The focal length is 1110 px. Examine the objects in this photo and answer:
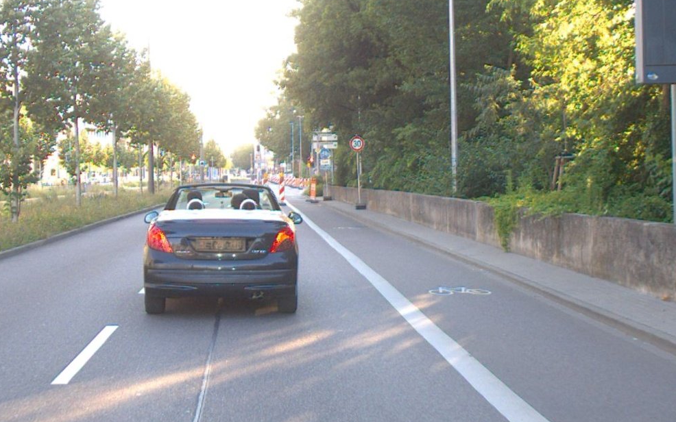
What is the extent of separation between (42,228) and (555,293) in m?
13.9

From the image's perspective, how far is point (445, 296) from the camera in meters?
13.8

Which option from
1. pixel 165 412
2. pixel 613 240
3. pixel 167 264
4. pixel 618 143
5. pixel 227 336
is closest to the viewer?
pixel 165 412

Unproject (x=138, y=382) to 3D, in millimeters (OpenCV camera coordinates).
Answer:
(-1474, 1209, 8208)

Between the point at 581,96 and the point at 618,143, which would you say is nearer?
the point at 581,96

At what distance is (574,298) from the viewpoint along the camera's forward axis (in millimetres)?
12940

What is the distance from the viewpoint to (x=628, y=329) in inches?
431

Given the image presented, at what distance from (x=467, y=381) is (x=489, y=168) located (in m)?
21.1

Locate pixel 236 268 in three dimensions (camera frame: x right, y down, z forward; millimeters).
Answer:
(-1026, 554, 11266)

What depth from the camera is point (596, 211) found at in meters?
17.8

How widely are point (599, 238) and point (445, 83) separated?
57.1 ft

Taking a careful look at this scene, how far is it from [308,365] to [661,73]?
6.18 m

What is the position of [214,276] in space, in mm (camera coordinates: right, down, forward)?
(-1246, 629, 11226)

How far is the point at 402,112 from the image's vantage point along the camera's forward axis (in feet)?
137

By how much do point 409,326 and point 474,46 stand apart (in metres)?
19.8

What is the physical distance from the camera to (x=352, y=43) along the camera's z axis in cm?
4394

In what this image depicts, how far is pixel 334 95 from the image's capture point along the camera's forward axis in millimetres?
58556

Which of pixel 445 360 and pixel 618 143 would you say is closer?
pixel 445 360

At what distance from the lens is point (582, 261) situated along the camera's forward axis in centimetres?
1573

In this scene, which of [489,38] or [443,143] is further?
[443,143]

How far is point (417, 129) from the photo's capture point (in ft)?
128

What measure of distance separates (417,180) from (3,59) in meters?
12.9

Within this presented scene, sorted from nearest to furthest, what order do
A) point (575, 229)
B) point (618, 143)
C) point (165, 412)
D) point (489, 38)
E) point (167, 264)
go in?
point (165, 412), point (167, 264), point (575, 229), point (618, 143), point (489, 38)
